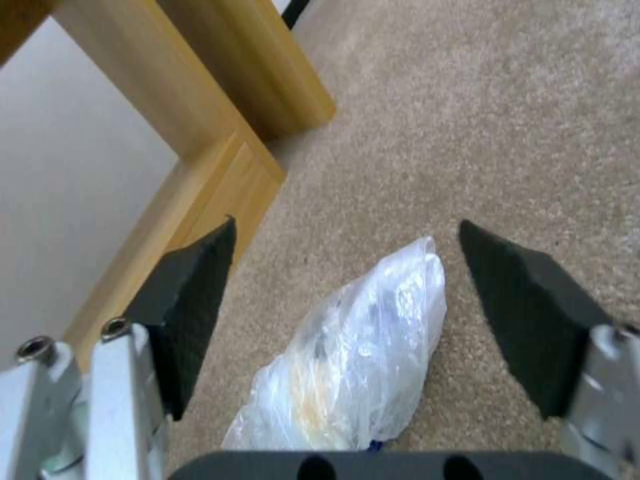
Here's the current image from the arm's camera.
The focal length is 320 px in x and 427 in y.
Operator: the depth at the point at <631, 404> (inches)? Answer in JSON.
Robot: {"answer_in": 2.6}
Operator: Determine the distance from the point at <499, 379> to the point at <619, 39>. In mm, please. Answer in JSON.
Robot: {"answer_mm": 182}
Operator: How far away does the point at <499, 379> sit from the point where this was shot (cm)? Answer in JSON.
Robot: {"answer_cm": 15.8}
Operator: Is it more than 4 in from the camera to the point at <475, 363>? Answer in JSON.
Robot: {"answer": true}
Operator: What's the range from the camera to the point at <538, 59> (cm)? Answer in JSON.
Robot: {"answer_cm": 24.1}
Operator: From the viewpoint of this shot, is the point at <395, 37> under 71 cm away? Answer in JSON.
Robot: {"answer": true}
